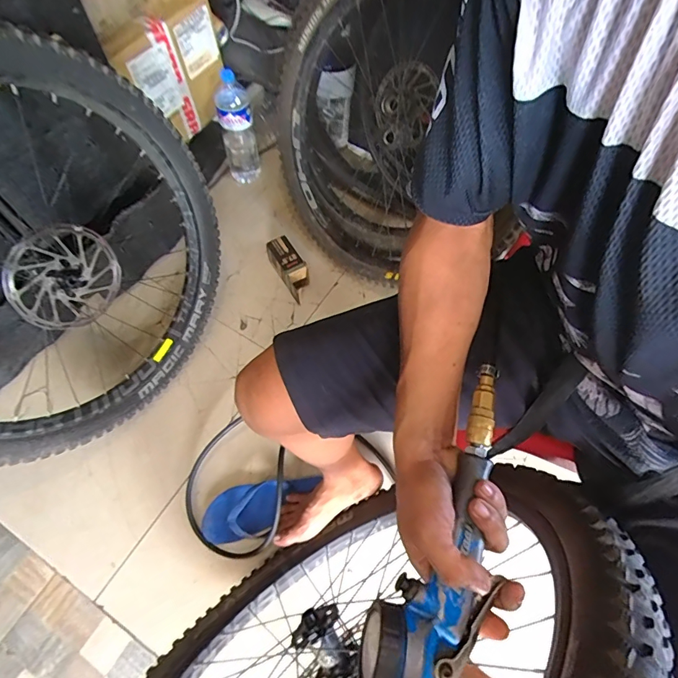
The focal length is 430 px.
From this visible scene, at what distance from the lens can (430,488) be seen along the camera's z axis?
33.9 centimetres

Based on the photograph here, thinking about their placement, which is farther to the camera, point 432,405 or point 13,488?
point 13,488

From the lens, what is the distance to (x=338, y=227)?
1135 millimetres

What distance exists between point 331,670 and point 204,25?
4.000ft

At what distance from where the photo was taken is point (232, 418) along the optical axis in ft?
3.166

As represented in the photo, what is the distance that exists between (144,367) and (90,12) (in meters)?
0.690

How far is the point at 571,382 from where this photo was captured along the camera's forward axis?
1.388ft

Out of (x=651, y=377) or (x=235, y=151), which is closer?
(x=651, y=377)

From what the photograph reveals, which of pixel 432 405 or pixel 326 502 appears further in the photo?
pixel 326 502

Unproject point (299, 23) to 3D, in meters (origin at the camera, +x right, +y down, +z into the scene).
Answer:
(-0.088, -0.696, 0.941)

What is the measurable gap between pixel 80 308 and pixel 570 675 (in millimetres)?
815

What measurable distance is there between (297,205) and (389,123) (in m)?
0.331

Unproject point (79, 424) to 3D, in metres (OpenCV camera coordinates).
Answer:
(-0.510, 0.169, 0.837)

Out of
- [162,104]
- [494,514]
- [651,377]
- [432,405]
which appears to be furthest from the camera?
[162,104]

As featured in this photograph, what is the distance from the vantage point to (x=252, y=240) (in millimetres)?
1183

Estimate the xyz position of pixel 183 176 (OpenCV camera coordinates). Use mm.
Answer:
(-323, -336, 884)

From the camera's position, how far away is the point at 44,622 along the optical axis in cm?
78.5

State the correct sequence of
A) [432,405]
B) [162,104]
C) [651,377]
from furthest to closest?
1. [162,104]
2. [432,405]
3. [651,377]

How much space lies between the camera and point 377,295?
111.4 cm

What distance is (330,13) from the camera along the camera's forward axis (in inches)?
35.77

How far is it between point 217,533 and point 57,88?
2.711 ft

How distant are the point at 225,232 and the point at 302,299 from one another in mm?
293

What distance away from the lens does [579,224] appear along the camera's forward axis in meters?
0.279
